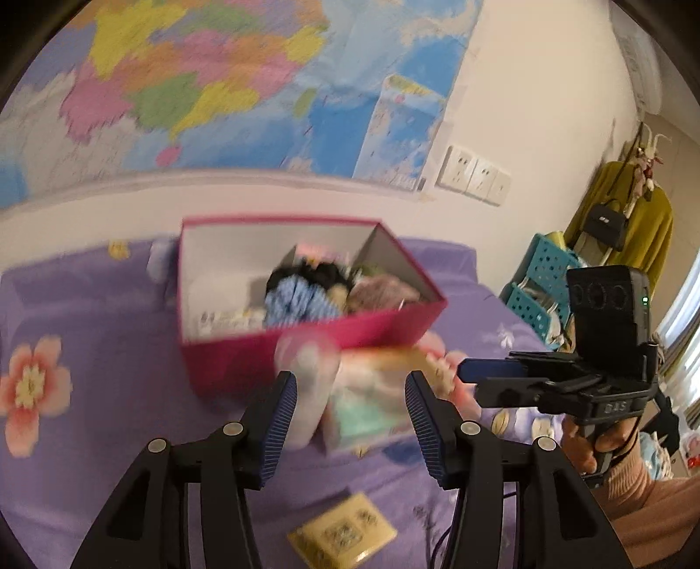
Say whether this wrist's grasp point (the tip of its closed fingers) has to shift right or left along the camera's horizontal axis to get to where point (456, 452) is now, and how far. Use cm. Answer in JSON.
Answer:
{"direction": "right", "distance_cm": 3.2}

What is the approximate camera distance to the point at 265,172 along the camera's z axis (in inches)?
12.71

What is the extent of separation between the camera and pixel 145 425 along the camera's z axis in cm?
17.9

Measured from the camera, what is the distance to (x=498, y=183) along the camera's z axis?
0.520m

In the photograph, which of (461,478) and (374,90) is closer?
(461,478)

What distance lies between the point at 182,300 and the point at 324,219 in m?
0.220

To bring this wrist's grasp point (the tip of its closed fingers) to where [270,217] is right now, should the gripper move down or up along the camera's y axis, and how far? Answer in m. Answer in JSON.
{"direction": "up", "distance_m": 0.147}

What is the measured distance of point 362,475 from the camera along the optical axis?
21.1cm

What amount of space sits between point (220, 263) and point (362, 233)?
0.211m

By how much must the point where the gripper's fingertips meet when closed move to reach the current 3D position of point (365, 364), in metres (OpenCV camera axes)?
(0.014, 0.019, 0.118)

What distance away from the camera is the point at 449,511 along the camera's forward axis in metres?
0.198

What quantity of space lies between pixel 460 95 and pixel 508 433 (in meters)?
0.544

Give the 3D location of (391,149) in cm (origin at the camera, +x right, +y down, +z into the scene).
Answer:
(6.4, -25.3, 37.7)

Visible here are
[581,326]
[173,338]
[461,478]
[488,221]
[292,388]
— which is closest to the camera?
[461,478]

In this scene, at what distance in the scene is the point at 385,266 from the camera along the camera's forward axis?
0.402 meters

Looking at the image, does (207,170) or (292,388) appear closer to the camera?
(292,388)

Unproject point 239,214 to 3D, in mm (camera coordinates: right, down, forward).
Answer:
(-161, -134, 347)

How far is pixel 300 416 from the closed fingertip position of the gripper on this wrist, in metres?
0.081

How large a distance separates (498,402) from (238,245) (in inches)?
12.77

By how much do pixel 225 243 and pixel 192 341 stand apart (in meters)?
0.178

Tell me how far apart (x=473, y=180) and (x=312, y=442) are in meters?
0.555

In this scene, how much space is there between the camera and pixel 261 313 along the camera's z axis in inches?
11.28

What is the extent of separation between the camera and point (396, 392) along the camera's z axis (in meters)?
0.232

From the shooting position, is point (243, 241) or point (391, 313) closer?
point (391, 313)

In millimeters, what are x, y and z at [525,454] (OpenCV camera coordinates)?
(54, 45, 62)

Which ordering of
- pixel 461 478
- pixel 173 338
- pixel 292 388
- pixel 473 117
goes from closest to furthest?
pixel 461 478 < pixel 292 388 < pixel 173 338 < pixel 473 117

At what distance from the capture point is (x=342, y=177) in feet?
1.248
